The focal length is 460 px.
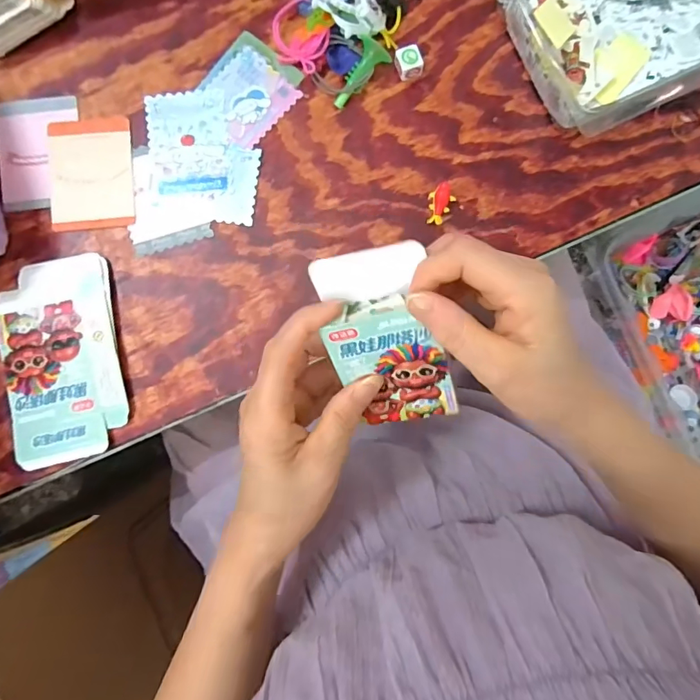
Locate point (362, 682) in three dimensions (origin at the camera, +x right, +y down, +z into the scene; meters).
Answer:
(0.008, 0.144, 0.222)

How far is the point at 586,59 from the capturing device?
31.5cm

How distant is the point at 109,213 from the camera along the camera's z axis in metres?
0.38

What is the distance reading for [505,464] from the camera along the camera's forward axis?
1.179 ft

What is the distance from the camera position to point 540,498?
0.33m

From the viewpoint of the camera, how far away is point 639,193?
0.35 m

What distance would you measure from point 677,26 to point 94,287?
50.6cm

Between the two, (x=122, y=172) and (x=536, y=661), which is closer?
(x=536, y=661)

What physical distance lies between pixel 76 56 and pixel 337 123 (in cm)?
21.6

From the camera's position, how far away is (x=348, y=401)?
28.2cm

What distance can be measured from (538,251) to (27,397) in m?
0.41

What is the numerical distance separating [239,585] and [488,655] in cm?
14.8

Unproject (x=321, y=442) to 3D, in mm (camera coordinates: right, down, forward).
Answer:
(-14, 51, 274)

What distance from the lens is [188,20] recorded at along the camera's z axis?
368 millimetres

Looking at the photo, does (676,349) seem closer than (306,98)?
No

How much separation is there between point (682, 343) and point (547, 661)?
61.0 centimetres

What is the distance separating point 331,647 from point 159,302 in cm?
26.9

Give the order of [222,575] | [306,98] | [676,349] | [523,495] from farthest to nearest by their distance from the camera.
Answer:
[676,349], [306,98], [523,495], [222,575]

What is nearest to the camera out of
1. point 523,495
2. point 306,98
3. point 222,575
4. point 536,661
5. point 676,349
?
point 536,661

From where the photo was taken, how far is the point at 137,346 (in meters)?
0.39

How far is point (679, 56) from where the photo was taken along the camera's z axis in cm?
31.3

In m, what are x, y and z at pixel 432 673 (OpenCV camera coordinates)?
(0.037, 0.135, 0.211)

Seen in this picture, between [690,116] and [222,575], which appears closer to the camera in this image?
[222,575]
